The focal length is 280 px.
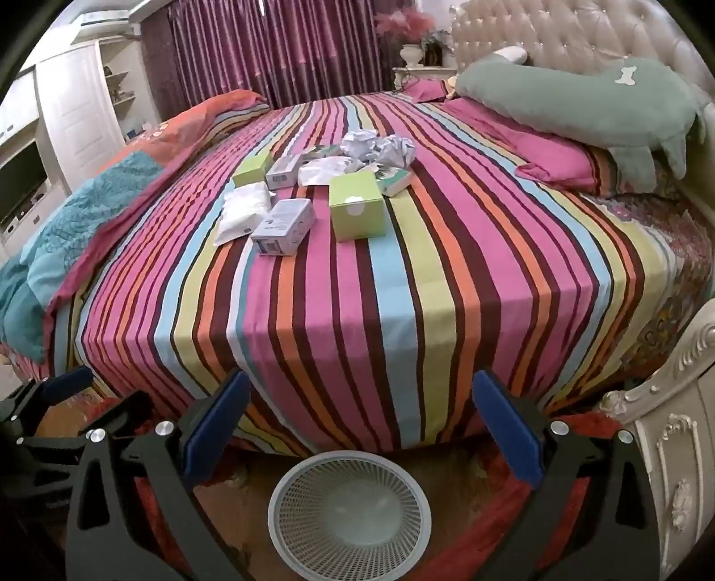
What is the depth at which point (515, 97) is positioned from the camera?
38.7 centimetres

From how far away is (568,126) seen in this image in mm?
298

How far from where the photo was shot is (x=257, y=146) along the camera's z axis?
676mm

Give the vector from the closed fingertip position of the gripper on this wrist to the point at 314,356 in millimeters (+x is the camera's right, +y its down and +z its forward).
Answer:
(-47, 24, 122)

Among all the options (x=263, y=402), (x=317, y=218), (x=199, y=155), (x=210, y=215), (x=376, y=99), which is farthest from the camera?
(x=376, y=99)

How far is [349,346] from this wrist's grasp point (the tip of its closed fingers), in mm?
119

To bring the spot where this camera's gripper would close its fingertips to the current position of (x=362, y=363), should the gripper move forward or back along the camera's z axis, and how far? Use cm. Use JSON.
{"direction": "forward", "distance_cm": 12.7}

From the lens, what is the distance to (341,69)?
2.057m

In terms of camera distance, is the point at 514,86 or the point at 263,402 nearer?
the point at 263,402

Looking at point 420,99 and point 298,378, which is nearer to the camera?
point 298,378

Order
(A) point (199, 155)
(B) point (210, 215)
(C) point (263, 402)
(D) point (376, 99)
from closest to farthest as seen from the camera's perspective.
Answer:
(C) point (263, 402)
(B) point (210, 215)
(A) point (199, 155)
(D) point (376, 99)

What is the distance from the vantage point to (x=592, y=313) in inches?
9.30

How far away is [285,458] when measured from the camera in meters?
0.575

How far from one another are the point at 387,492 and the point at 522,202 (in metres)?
0.619

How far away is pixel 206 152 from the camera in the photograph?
2.727 ft

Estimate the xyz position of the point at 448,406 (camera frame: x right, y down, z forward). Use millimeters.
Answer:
(110, 147, 318)

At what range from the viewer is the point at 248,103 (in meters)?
1.130

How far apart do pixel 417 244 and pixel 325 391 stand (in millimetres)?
188

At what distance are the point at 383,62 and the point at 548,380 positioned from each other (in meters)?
2.964

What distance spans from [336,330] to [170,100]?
11.525ft

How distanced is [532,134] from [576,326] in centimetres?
39.4

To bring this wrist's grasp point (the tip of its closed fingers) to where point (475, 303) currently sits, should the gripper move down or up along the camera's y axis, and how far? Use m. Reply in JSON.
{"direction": "up", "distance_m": 0.026}

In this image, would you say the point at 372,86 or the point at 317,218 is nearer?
the point at 317,218

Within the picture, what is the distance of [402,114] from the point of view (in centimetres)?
74.3

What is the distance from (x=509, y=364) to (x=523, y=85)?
0.528 m

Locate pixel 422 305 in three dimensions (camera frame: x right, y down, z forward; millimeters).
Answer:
(54, 11, 243)

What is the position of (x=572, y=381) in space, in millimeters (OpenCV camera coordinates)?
(333, 142, 326)
